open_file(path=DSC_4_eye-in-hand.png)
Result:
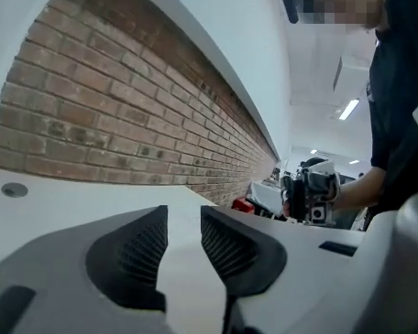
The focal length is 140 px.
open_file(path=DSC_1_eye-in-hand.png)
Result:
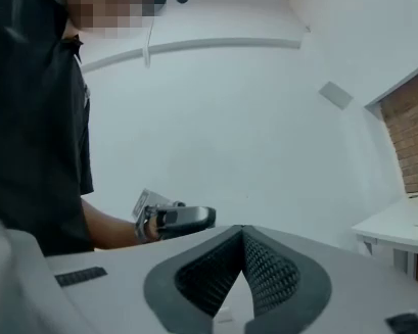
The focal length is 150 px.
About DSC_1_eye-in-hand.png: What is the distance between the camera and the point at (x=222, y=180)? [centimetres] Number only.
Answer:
78.9
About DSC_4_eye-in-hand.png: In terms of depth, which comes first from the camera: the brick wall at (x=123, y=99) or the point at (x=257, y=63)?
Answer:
brick wall at (x=123, y=99)
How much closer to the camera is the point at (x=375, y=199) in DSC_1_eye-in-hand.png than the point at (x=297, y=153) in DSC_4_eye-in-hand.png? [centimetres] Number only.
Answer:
404.1
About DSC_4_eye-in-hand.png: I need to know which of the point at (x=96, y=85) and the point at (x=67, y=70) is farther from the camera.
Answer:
point at (x=96, y=85)
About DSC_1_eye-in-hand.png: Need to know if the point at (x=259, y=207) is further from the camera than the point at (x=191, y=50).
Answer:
Nope
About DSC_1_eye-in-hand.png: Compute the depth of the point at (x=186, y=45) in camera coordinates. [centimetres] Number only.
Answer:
96.1
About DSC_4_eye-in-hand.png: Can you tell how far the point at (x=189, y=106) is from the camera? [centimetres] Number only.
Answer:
63.0
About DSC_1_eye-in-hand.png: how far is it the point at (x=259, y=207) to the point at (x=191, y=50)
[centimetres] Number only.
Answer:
114.9
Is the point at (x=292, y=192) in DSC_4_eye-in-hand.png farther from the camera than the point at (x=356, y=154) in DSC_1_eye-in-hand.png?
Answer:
Nope
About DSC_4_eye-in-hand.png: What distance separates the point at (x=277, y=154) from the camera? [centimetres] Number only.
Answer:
319.5
